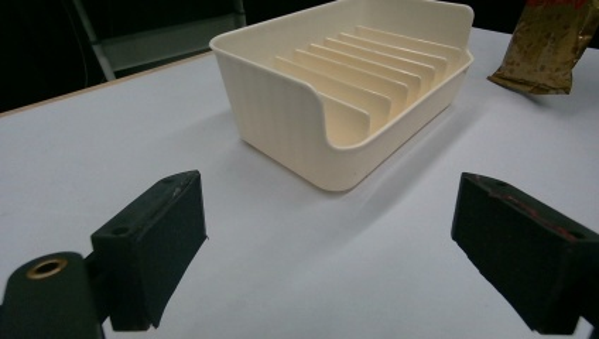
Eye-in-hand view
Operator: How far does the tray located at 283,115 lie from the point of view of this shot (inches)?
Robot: The depth is 8.6 inches.
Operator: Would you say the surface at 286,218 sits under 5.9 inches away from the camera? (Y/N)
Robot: N
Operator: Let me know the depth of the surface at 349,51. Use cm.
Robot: Maybe 31.8 centimeters.
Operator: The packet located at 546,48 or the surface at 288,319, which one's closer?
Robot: the surface at 288,319
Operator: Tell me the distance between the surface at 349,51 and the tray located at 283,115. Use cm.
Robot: 14.6 centimeters
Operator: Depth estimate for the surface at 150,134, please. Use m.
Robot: 0.312 meters, roughly.
